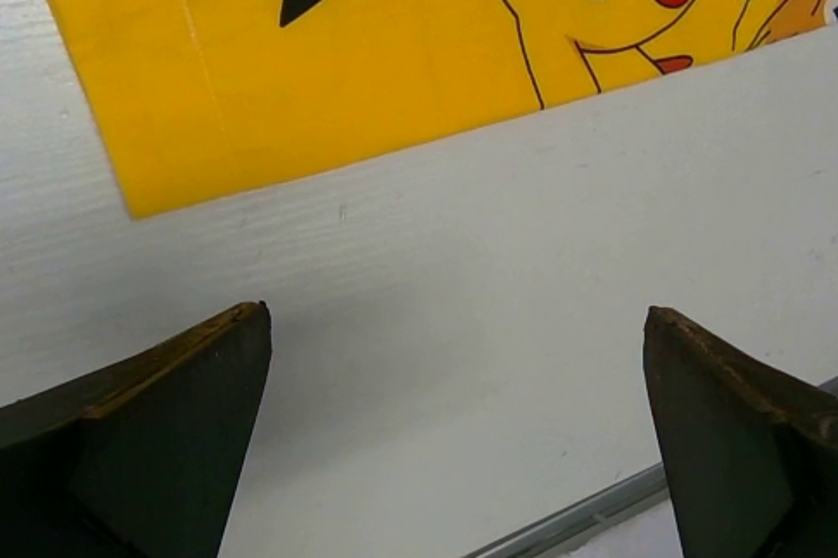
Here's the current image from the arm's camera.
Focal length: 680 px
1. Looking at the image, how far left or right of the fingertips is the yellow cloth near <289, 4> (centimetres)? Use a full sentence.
The sideways correction needed to align the end effector with the yellow cloth near <289, 4> is 6.8 cm to the left.
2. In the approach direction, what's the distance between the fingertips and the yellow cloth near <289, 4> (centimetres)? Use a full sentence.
To be level with the yellow cloth near <289, 4>, the gripper must still advance 15.4 cm.
